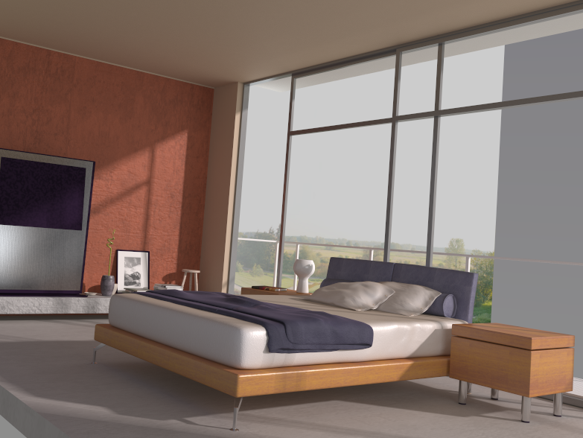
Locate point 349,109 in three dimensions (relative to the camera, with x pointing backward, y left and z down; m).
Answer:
(-25.82, -2.27, -4.27)

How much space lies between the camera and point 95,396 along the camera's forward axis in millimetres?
4191

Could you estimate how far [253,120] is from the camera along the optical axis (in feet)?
84.5

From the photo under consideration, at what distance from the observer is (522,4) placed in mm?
5472

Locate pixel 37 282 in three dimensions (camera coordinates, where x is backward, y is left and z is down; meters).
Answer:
(-7.18, 2.79, 0.70)

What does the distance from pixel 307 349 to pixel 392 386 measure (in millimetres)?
1439

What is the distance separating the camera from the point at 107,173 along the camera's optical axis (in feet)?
26.9

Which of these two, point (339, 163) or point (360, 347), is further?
point (339, 163)

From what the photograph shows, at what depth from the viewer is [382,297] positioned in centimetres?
549

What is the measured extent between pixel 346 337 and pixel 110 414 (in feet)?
5.01

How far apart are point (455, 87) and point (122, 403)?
78.3ft

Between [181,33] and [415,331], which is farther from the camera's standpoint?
[181,33]

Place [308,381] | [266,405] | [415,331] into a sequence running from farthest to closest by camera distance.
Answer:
[415,331], [266,405], [308,381]

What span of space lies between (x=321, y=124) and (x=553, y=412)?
21.6 m

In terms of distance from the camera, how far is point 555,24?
5886 mm

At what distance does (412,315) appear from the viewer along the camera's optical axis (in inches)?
205

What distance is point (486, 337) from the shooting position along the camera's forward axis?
15.4ft

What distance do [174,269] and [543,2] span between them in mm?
5548

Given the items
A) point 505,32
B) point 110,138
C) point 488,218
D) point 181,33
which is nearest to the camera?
point 505,32

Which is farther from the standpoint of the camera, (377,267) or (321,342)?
(377,267)

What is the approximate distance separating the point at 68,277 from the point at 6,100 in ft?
7.03

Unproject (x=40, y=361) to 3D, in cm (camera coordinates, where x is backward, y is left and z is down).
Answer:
(-510, 195, 111)

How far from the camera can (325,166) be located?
2571 cm
